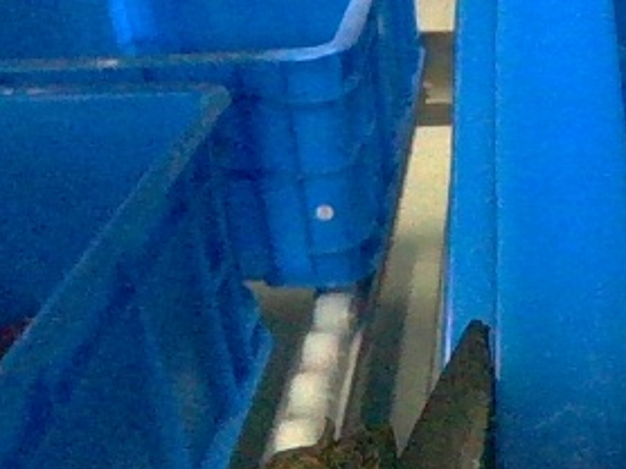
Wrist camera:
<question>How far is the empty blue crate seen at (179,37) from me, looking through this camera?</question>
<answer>The empty blue crate seen at (179,37) appears at a camera distance of 960 millimeters.</answer>
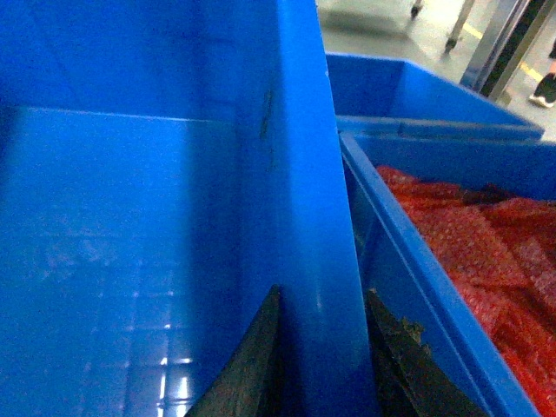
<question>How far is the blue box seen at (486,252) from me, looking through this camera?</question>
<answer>The blue box seen at (486,252) appears at a camera distance of 379 millimeters.</answer>
